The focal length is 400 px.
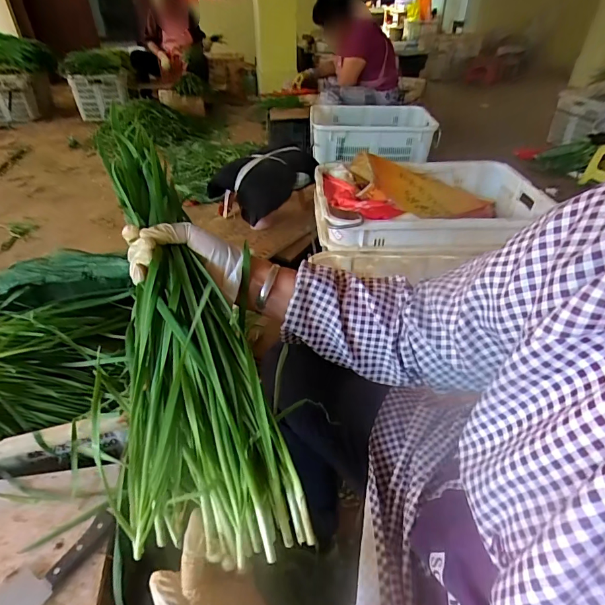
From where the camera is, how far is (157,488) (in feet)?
1.25

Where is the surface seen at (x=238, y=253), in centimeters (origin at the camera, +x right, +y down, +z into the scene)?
(-7.2, -5.4, 44.5)

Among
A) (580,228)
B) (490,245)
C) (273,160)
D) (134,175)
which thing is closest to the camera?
(580,228)

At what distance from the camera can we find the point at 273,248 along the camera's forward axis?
1384mm

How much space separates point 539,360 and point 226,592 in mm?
337

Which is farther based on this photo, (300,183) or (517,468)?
(300,183)

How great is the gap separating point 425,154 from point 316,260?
1593 millimetres

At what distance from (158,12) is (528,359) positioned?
2.69 meters

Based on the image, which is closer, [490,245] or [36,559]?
[36,559]

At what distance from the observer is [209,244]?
433 millimetres

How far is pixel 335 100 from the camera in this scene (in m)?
2.11

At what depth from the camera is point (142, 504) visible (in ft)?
1.24

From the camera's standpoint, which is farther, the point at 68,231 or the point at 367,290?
the point at 68,231

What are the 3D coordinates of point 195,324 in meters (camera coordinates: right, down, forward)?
(-0.103, 0.021, 0.384)

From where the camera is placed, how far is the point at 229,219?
4.840 ft

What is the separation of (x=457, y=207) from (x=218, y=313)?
48.74 inches

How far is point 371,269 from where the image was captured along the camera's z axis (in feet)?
3.62

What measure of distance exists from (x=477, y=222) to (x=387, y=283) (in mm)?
750

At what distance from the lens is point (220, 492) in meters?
0.36

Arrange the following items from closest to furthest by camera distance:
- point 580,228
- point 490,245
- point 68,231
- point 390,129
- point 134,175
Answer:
point 580,228 < point 134,175 < point 490,245 < point 68,231 < point 390,129

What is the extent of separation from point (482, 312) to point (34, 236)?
196.7cm

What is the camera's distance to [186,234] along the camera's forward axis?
428 millimetres

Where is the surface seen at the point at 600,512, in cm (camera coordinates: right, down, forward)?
(13.6, 9.6, 18.1)
